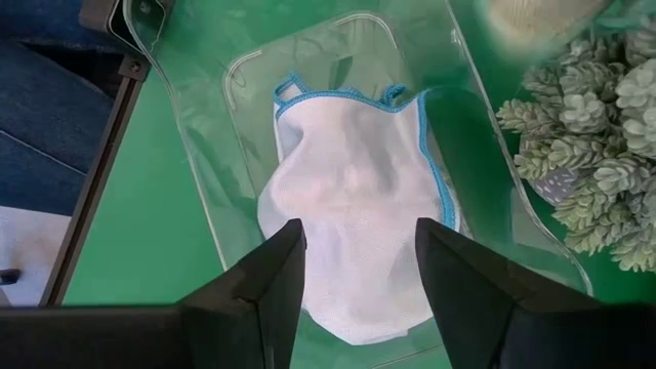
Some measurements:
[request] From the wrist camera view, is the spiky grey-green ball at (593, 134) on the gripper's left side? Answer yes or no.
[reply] No.
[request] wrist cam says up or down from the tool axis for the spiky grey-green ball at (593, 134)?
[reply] up
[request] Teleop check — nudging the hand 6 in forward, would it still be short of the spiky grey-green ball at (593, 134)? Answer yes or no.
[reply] No.
